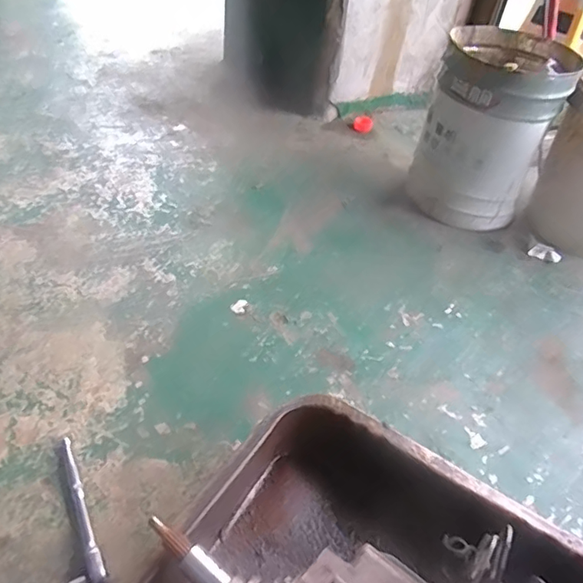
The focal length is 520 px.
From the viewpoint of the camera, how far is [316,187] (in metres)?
1.159

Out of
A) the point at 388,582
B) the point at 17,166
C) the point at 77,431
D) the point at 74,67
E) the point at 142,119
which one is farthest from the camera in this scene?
the point at 74,67

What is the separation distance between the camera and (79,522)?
581 millimetres

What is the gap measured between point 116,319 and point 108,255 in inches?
6.46

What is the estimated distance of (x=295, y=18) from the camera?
1436 millimetres

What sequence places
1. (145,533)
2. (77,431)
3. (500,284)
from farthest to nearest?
1. (500,284)
2. (77,431)
3. (145,533)

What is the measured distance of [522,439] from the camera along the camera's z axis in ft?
2.431

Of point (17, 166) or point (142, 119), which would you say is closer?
point (17, 166)

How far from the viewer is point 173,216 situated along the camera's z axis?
3.432 feet

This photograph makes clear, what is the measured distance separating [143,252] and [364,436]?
0.544 meters

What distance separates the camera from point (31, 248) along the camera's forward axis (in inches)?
36.59

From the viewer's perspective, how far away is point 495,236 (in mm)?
1090

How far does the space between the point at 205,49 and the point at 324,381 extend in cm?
147.8

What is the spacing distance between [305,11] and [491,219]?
2.633 ft

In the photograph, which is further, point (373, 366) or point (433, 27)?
point (433, 27)

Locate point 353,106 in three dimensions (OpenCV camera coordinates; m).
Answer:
(0.171, -0.514, 1.425)

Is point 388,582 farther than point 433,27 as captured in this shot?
No

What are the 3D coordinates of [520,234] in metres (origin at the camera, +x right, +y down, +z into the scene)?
(0.483, -0.121, 1.099)

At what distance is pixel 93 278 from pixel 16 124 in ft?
2.060

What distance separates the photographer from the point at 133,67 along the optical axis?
1.602m

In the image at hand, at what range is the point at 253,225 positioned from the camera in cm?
103.7

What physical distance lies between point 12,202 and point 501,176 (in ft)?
3.177

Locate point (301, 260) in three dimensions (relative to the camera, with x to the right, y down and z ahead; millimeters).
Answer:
(19, -59, 979)
